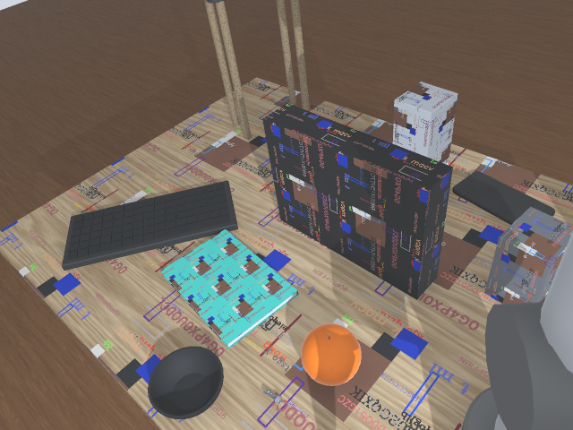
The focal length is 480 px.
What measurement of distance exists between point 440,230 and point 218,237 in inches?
14.37

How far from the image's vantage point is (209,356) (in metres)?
0.627

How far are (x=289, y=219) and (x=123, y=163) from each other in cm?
43.3

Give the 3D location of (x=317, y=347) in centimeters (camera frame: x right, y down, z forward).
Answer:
(3.7, 15.8, 57.1)

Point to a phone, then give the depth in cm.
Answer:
[497,197], 80.1 cm

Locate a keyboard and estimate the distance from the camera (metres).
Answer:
(149, 224), 0.846 metres

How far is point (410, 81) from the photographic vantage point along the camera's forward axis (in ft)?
7.685

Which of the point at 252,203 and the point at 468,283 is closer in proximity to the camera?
the point at 468,283

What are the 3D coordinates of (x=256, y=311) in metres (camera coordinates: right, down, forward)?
(-0.043, 0.139, 0.688)

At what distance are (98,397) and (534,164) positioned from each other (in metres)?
1.669

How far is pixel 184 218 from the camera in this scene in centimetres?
84.7

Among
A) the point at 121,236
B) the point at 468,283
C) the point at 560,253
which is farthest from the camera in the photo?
the point at 121,236

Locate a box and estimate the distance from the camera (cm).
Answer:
(527, 258), 58.0 cm

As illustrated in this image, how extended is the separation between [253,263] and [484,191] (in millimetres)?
414

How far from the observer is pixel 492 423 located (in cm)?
51.3

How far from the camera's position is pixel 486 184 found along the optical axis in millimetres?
829

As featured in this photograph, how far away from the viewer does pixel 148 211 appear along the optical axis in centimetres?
87.3

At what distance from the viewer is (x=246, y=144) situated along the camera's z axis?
1023mm

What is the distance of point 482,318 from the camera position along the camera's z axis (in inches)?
25.47

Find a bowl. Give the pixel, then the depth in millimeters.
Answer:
(185, 382), 627 millimeters

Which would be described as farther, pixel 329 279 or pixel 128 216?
pixel 128 216
